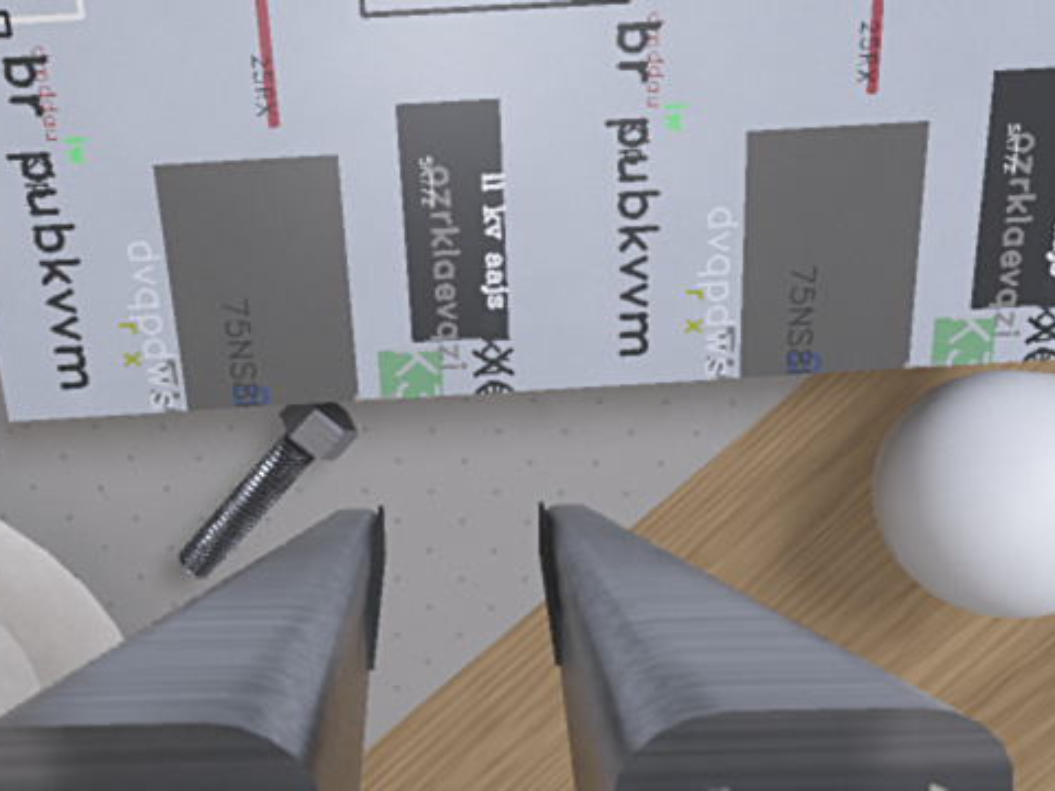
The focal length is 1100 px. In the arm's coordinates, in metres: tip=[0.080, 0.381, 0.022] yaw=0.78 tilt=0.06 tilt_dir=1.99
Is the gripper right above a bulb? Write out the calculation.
Bulb: pixel (1023, 486)
Spot straight below the gripper: (446, 319)
Gap right in the image ≈ 0.120 m
Gap up in the image ≈ -0.031 m
Image right, in the arm's axes = (cos(yaw), sin(yaw)) = (cos(0.78), sin(0.78)) = (0.711, 0.703)
Image up, in the arm's axes = (-sin(yaw), cos(yaw)) = (-0.703, 0.711)
Move = gap right × image right + gap up × image up = 0.120 × (0.711, 0.703) + (-0.031) × (-0.703, 0.711) = (0.107, 0.062) m
Goal = tip + move = (0.080, 0.381) + (0.107, 0.062) = (0.187, 0.443) m
Distance to move = √(0.107² + 0.062²) = 0.124 m
Lined up (within 0.02 m)? 0.124 ≥ 0.02, so no
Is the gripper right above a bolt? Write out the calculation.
Bolt: pixel (269, 482)
Spot straight below the gripper: (446, 319)
Gap right in the image ≈ -0.043 m
Gap up in the image ≈ -0.042 m
Image right, in the arm's axes = (cos(yaw), sin(yaw)) = (cos(0.78), sin(0.78)) = (0.711, 0.703)
Image up, in the arm's axes = (-sin(yaw), cos(yaw)) = (-0.703, 0.711)
Move = gap right × image right + gap up × image up = -0.043 × (0.711, 0.703) + (-0.042) × (-0.703, 0.711) = (-0.001, -0.060) m
Goal = tip + move = (0.080, 0.381) + (-0.001, -0.060) = (0.079, 0.321) m
Distance to move = √((-0.001)² + (-0.060)²) = 0.060 m
Lined up (within 0.02 m)? 0.060 ≥ 0.02, so no
